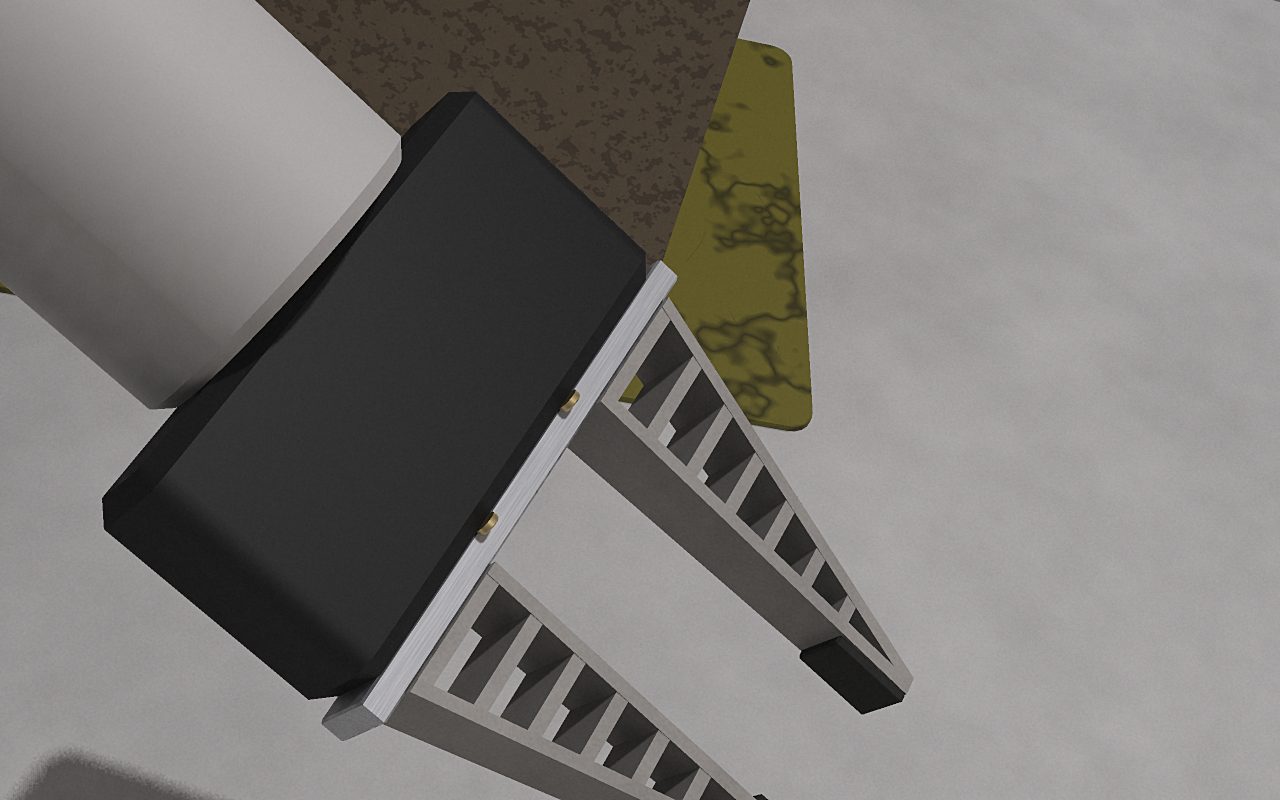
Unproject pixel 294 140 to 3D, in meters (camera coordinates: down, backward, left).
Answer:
(-0.045, -0.364, 0.061)

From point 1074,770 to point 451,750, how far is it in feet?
0.921

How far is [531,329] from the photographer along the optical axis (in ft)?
1.336

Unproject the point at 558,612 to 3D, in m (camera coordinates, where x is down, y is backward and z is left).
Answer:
(0.062, -0.609, 0.024)

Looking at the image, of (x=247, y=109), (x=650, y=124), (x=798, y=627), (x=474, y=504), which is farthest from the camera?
(x=650, y=124)

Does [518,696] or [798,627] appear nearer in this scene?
[518,696]

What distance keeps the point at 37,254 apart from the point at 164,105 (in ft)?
0.115

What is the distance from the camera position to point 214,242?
35.7cm

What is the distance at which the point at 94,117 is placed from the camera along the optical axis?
35.1 cm

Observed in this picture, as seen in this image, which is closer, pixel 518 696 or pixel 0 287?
pixel 518 696

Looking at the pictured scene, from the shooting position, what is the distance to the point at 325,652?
363mm

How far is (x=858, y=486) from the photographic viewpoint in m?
0.673

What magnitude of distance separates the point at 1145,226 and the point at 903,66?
0.117m

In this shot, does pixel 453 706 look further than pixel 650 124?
No

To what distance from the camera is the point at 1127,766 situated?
620mm

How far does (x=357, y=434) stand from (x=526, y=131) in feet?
0.827

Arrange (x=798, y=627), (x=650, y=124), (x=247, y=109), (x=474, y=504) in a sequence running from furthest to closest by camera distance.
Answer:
(x=650, y=124), (x=798, y=627), (x=474, y=504), (x=247, y=109)

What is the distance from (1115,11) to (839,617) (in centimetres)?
54.4

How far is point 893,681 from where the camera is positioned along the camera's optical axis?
438 millimetres

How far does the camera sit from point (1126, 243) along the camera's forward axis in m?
0.795

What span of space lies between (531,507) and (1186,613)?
8.47 inches

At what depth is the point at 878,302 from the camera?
73.7 centimetres

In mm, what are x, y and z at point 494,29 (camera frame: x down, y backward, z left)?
(-105, -589, 41)
